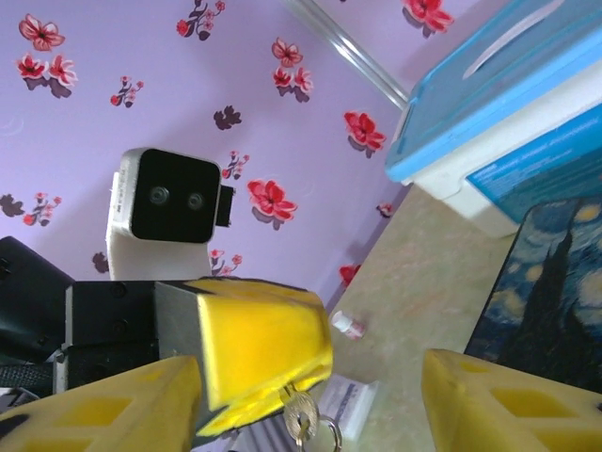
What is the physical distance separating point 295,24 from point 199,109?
29.4 cm

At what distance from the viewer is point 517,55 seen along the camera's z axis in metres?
0.35

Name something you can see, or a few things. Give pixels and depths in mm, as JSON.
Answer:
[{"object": "key", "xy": [301, 414], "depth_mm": 114}]

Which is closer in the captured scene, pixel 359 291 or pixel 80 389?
pixel 80 389

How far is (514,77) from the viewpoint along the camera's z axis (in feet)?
1.07

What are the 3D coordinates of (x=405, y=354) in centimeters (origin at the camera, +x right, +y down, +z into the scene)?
(13.7, 17.1, 48.9)

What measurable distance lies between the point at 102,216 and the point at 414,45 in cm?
69.0

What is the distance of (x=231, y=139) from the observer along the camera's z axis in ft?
2.49

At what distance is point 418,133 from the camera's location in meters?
0.44

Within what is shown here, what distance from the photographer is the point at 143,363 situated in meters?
0.15

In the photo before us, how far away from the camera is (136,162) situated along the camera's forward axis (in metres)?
0.16

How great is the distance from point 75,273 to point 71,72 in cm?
36.8

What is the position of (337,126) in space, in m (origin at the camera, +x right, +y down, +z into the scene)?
(0.076, -0.227, 0.834)

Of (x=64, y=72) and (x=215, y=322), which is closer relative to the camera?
(x=215, y=322)

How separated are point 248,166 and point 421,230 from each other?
1.218 ft

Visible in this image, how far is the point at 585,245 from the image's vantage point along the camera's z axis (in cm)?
27.7

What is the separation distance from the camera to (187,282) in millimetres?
142

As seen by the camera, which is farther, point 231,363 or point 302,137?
point 302,137
